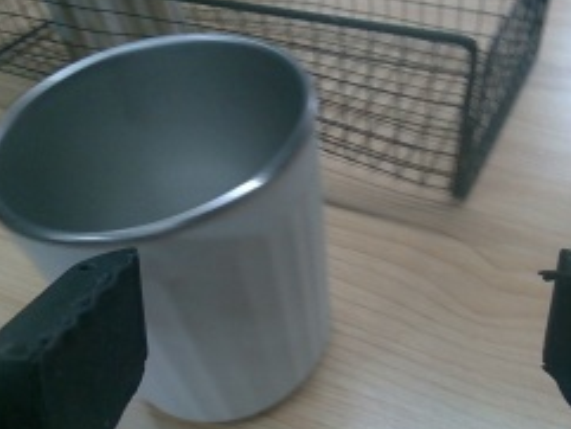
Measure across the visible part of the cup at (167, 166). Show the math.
True size: about 12.0 cm
Opposite edges: (82, 62), (321, 354)
Size in the image = sqrt((321 - 82)^2 + (354 - 62)^2) = 377 px
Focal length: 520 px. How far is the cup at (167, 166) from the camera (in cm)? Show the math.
Depth = focal length * true size / size in the image = 520 * 12.0 / 377 = 16.6 cm
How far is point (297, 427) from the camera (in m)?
0.176
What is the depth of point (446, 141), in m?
0.270
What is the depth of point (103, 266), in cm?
8.3
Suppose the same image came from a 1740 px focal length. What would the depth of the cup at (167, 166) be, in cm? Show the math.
Depth = focal length * true size / size in the image = 1740 * 12.0 / 377 = 55.4 cm
